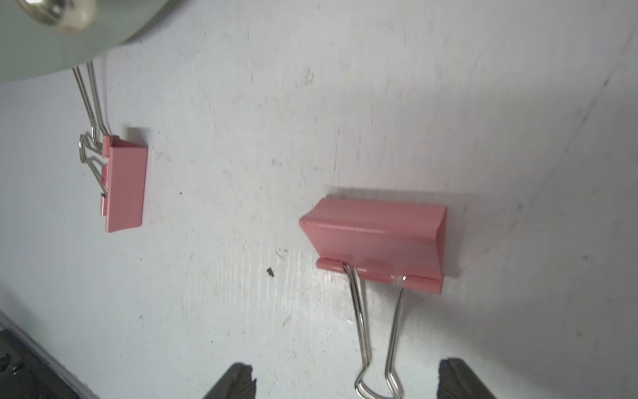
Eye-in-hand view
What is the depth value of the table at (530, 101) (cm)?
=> roughly 8.8 centimetres
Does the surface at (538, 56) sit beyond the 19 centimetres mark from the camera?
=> no
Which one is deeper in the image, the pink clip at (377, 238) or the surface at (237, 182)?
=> the surface at (237, 182)
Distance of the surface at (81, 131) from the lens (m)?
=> roughly 0.212 metres
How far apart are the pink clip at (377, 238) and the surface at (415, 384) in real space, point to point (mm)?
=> roughly 60 millimetres
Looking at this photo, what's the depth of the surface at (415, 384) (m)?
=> roughly 0.118 metres
